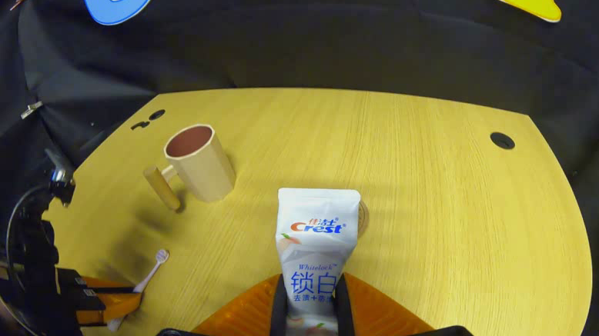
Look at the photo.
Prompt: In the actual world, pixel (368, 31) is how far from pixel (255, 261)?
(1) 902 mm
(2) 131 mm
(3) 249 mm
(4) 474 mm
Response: 4

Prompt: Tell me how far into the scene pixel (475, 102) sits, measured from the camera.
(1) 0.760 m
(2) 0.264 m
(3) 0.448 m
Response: 3

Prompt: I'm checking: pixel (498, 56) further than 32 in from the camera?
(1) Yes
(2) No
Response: 2

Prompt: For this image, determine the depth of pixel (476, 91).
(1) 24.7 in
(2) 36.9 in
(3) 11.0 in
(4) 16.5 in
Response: 4

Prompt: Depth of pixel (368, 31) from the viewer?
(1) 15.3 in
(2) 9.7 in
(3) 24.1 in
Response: 1

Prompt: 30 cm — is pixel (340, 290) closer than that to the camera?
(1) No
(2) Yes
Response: 2

